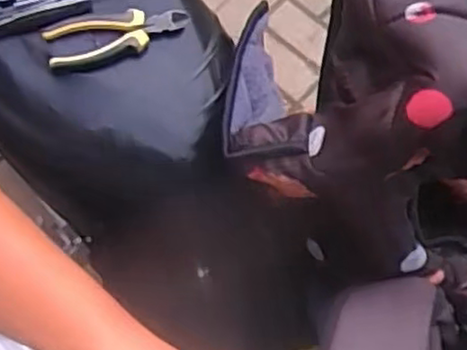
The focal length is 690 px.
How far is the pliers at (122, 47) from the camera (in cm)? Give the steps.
Edge pixels: (48, 58), (185, 28)
Physical span across the line of sight ≈ 15.0 cm
Span in the image = √((185 - 48)² + (58 - 28)²) = 140 px
Distance from the camera = focal length · physical span / span in the image = 690 · 15.0 / 140 = 73.9 cm
